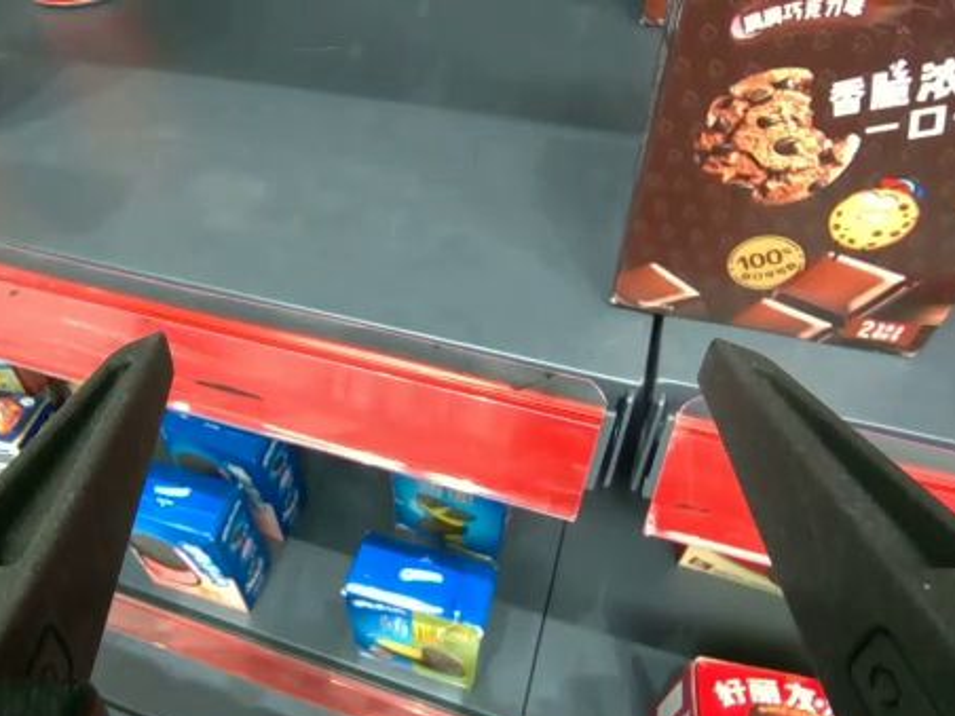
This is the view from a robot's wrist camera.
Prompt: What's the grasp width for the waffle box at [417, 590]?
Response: Width-wise, the waffle box at [417, 590] comes in at 9.3 cm.

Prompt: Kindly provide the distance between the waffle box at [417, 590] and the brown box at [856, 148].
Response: A straight line from the waffle box at [417, 590] to the brown box at [856, 148] would be 36.1 cm long.

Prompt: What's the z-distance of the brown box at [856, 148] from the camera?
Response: In camera coordinates, the brown box at [856, 148] has a depth of 16.2 cm.

